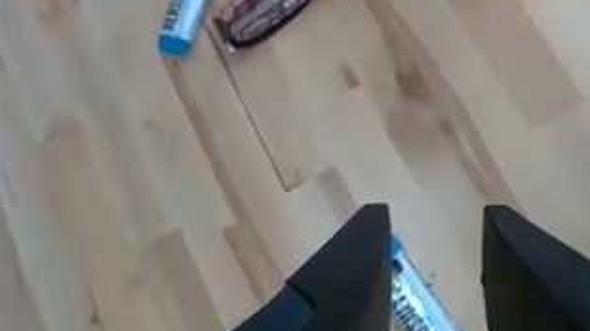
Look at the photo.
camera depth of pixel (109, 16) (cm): 54.2
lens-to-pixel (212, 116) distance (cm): 49.8
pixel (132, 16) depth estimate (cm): 53.5
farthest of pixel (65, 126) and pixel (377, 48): pixel (65, 126)
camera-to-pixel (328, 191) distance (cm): 45.8
